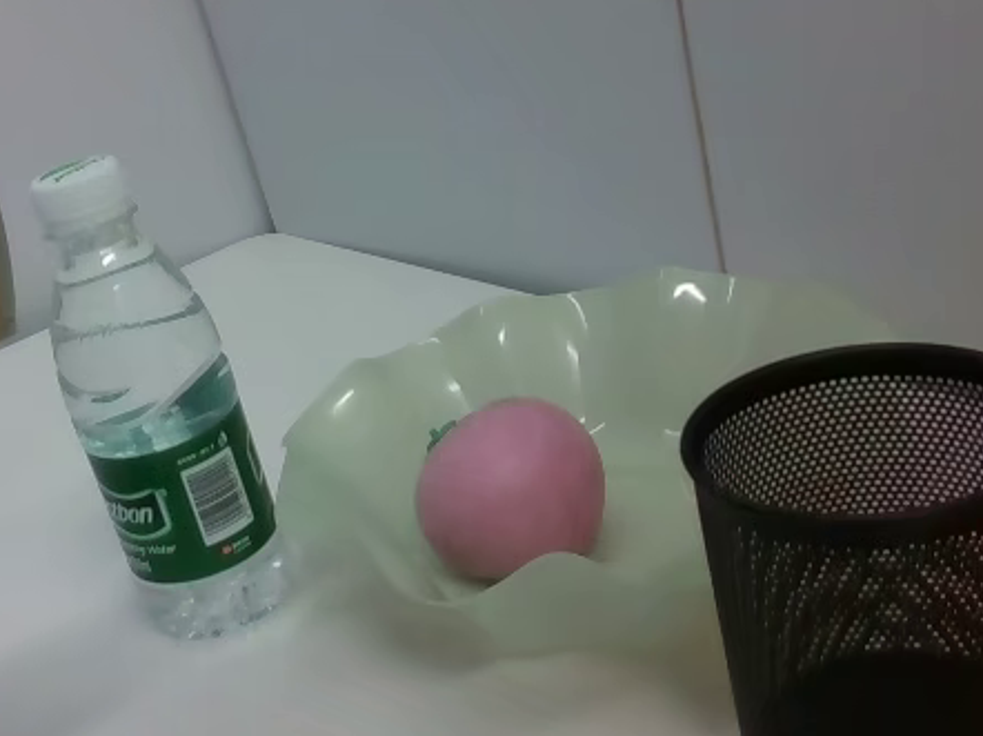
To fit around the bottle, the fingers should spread 2.3 inches.
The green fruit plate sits 21.3 inches from the camera.
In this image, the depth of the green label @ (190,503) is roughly 18.5 inches.
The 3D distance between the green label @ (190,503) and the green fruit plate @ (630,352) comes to 7.6 inches.
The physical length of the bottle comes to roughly 7.1 inches.
